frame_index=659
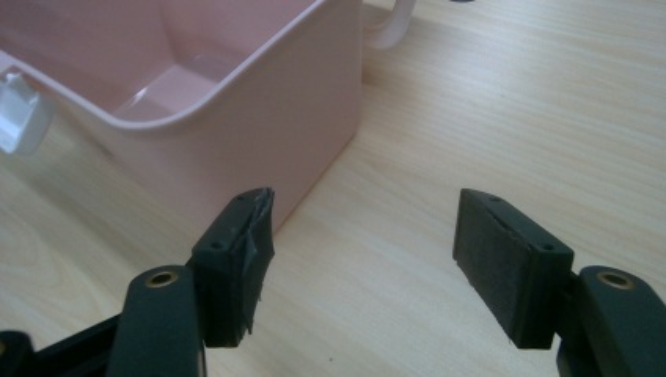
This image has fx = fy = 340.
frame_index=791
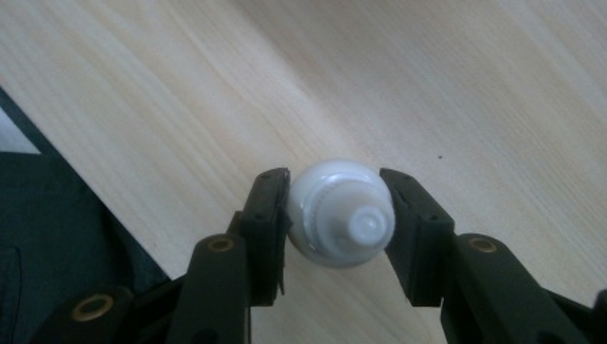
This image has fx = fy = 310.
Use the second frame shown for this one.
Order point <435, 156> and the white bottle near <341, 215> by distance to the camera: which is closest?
the white bottle near <341, 215>

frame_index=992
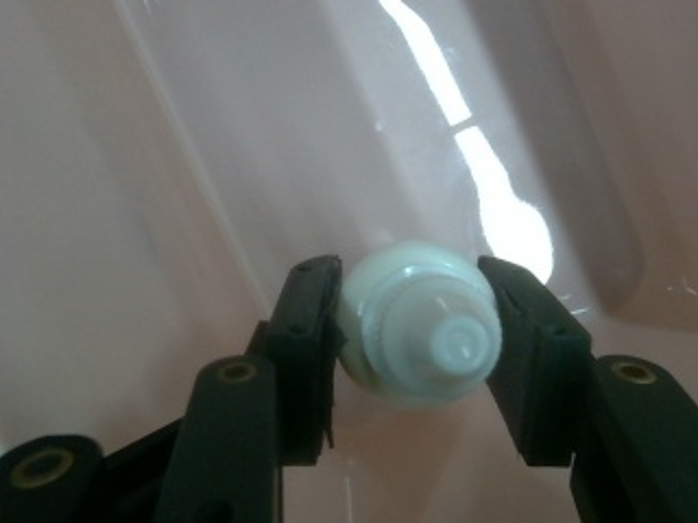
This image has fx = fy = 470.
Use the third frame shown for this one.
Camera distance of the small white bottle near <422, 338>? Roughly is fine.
7 cm

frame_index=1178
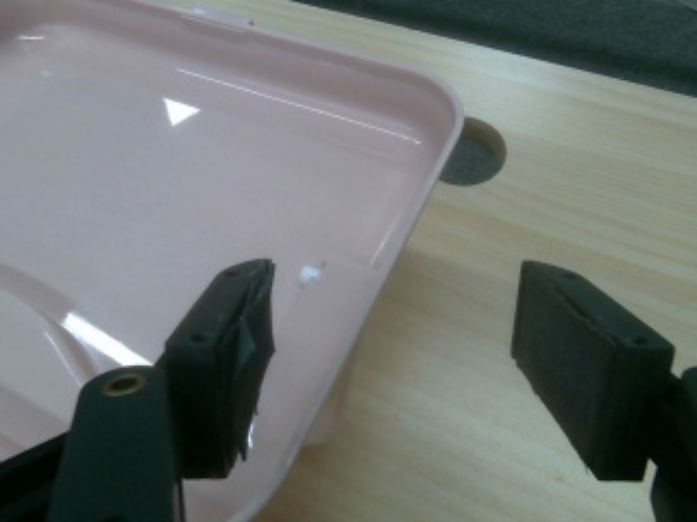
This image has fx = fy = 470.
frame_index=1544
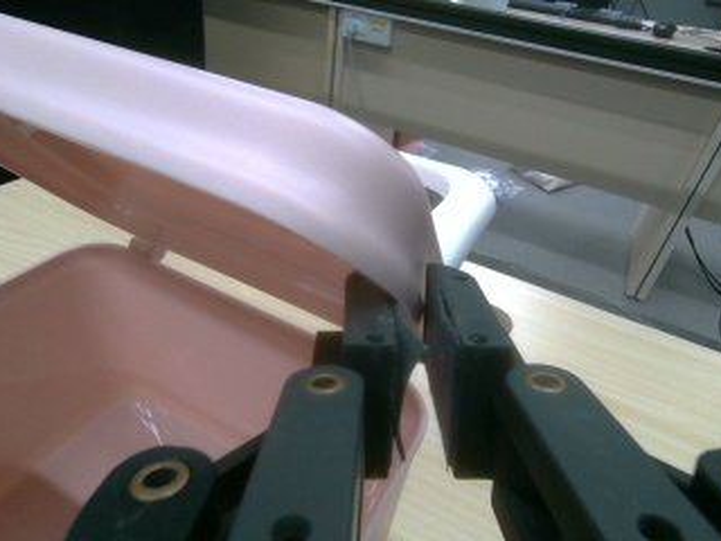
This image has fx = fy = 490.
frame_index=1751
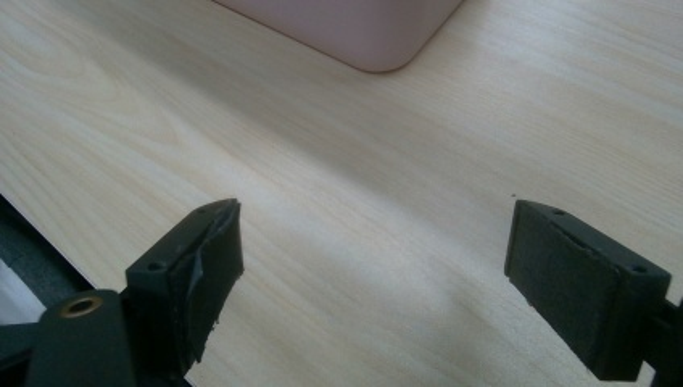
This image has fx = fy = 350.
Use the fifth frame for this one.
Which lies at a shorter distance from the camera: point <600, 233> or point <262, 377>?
point <262, 377>

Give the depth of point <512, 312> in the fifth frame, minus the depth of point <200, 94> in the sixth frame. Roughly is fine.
30 cm

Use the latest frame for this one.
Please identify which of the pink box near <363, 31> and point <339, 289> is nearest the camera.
point <339, 289>

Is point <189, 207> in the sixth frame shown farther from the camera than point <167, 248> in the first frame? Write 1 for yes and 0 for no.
0

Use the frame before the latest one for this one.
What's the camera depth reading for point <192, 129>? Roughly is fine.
9 cm

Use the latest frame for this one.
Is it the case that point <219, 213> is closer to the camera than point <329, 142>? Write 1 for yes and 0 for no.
1

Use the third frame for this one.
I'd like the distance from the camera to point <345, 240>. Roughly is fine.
18 cm

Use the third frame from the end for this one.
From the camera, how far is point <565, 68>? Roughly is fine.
30 cm

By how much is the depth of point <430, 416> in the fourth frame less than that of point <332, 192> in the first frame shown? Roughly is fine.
3 cm

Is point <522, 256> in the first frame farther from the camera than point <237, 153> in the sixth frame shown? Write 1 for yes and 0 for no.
0

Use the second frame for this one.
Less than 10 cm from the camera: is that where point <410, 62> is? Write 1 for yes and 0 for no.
0

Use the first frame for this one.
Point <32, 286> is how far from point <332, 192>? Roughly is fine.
21 cm

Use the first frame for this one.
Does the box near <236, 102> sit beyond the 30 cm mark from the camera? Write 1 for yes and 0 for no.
0

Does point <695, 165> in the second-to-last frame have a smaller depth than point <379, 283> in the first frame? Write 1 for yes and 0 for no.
0

